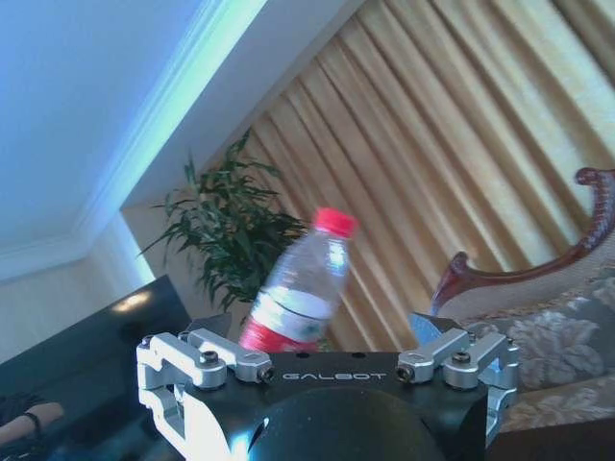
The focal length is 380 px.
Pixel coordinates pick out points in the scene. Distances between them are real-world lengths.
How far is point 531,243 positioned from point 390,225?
793 millimetres

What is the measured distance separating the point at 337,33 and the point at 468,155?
1104mm

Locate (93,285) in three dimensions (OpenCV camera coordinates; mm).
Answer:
(-1688, 428, 3016)

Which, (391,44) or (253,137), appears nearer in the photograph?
(391,44)

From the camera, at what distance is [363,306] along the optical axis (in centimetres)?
267.1

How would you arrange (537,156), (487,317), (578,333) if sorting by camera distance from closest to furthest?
1. (578,333)
2. (487,317)
3. (537,156)

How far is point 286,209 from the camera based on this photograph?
2852mm

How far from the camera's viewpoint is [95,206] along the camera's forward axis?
2827mm

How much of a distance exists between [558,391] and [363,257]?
4.862 ft

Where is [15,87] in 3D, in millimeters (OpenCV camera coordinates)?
(-1155, -583, 1501)

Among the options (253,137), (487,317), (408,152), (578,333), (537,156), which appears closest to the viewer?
(578,333)

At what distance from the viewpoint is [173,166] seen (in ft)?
8.78

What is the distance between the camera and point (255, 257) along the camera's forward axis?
2126mm

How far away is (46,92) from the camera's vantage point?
5.346ft

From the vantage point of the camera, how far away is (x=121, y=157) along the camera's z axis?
2492 millimetres

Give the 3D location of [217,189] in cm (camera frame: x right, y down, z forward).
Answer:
(-52.8, -26.7, 232.9)

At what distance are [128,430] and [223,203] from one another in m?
1.39

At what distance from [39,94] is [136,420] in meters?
1.74

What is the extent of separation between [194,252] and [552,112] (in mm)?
2482

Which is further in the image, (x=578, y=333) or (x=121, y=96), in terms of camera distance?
(x=121, y=96)

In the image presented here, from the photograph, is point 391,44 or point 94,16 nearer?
point 94,16

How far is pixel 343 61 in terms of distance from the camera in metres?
2.35

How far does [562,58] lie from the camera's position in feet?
5.62
